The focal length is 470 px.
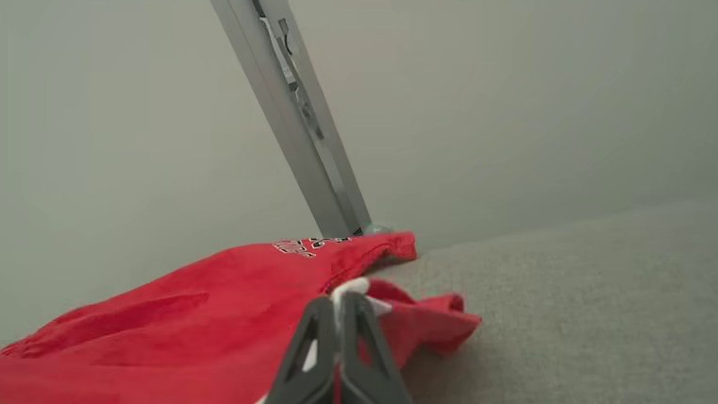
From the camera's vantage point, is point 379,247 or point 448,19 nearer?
point 379,247

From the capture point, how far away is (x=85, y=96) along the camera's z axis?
0.59 m

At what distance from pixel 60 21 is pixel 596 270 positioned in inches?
24.00

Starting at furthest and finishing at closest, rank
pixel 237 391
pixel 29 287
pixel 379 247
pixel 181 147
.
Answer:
pixel 29 287 > pixel 181 147 > pixel 379 247 > pixel 237 391

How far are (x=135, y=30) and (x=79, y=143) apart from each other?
0.622 feet

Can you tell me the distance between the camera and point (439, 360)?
201 millimetres

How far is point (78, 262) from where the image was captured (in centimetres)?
74.1

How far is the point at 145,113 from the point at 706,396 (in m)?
0.61

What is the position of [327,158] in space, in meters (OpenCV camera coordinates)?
(-0.040, -0.053, 0.590)

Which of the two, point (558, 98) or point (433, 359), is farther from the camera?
point (558, 98)

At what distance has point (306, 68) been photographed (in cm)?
53.9

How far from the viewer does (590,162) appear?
1.726 ft

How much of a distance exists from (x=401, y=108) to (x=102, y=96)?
1.220 feet

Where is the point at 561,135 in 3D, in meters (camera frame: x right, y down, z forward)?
(0.213, -0.069, 0.518)

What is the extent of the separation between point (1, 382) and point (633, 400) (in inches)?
10.00

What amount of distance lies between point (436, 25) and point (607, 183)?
0.25 meters

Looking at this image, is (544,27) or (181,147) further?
(181,147)

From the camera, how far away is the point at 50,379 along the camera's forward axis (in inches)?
7.41

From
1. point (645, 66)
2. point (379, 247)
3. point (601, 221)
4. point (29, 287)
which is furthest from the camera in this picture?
point (29, 287)

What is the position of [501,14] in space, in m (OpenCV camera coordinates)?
(0.134, -0.175, 0.475)

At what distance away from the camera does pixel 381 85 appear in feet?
1.74

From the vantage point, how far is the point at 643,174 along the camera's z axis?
20.50 inches

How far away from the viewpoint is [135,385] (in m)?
0.19
